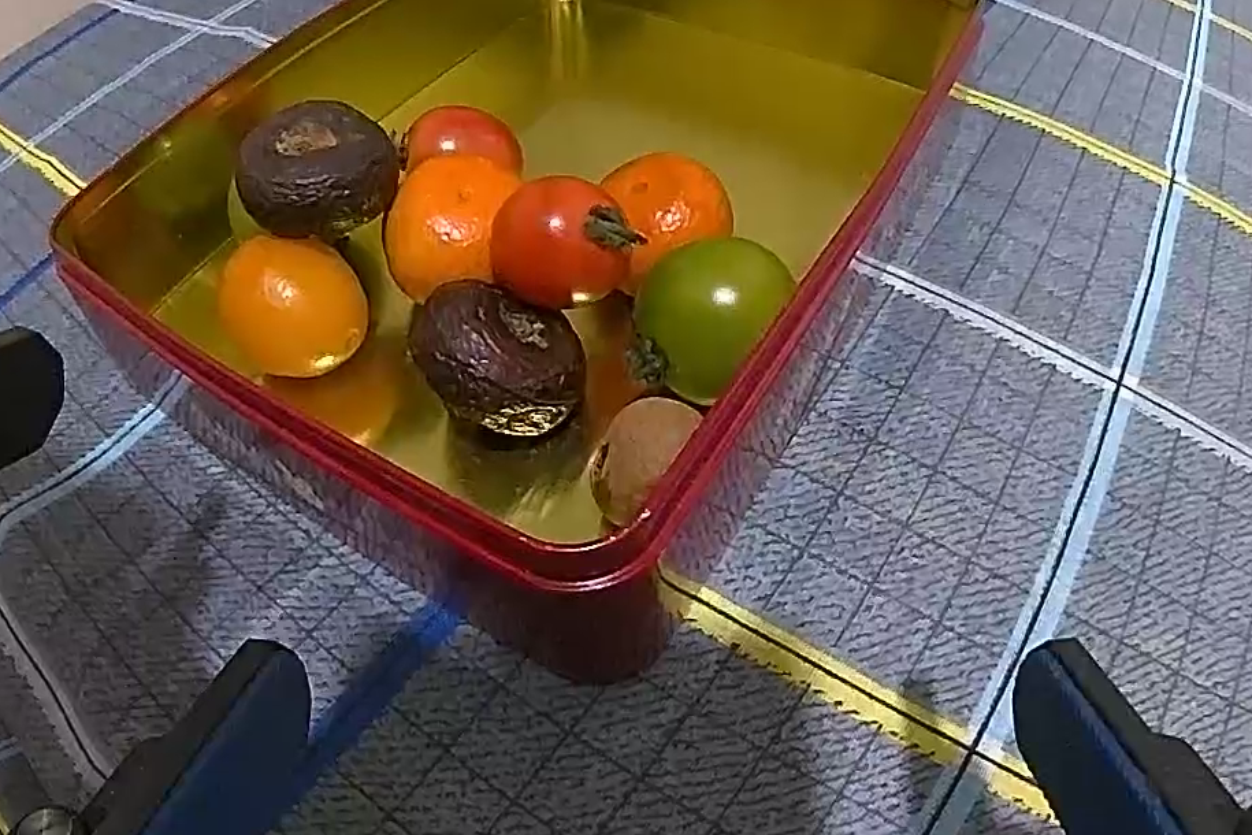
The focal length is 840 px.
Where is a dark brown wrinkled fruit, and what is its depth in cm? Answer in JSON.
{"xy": [502, 364], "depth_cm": 16.9}
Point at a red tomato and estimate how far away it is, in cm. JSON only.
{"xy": [564, 240], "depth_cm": 17.3}
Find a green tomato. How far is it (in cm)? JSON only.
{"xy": [708, 296], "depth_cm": 17.2}
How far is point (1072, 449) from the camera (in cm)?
18.6
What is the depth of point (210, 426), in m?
0.17
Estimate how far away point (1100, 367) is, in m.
0.20
